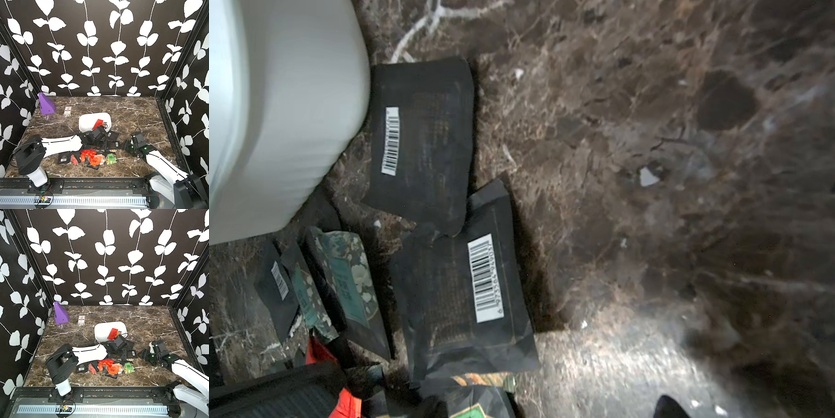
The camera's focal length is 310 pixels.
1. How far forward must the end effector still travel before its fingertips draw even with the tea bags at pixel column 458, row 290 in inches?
approximately 2.5 inches
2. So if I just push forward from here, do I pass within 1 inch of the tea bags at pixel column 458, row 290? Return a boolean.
false
